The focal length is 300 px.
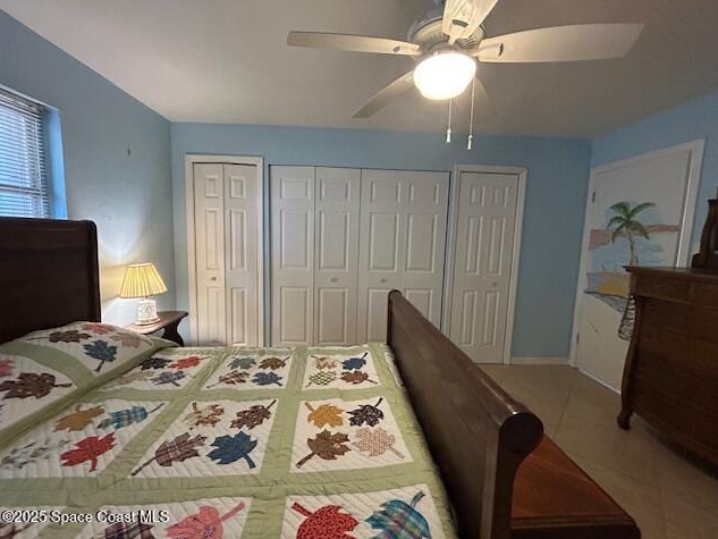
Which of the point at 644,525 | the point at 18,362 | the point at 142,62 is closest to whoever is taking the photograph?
the point at 18,362

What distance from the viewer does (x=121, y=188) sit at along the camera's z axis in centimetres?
225

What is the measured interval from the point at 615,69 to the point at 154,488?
9.77 feet

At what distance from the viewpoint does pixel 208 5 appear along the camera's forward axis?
55.0 inches

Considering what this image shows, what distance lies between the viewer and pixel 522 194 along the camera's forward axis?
305cm

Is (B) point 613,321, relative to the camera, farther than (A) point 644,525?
Yes

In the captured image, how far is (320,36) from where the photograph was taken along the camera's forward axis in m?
1.09

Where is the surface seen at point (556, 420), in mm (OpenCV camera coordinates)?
(1518, 1163, 2288)

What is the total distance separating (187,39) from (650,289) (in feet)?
10.6

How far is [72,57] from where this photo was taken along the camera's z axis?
70.9 inches

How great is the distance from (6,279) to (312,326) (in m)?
2.21

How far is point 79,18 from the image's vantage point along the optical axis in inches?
58.8

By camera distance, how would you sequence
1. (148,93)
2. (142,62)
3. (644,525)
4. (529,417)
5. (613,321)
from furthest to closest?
1. (613,321)
2. (148,93)
3. (142,62)
4. (644,525)
5. (529,417)

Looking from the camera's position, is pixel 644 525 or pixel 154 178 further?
pixel 154 178

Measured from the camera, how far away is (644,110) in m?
2.37

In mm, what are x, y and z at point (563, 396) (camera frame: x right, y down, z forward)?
(1797, 1121, 2618)

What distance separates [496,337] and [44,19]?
406cm

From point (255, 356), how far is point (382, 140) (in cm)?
237

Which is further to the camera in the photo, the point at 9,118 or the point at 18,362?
the point at 9,118

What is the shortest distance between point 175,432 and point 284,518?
0.55m

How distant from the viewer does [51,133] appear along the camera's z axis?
1.72 metres

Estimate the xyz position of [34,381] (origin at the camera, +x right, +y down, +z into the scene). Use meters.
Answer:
(-1.19, 0.41, 1.10)

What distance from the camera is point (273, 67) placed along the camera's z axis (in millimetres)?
1901
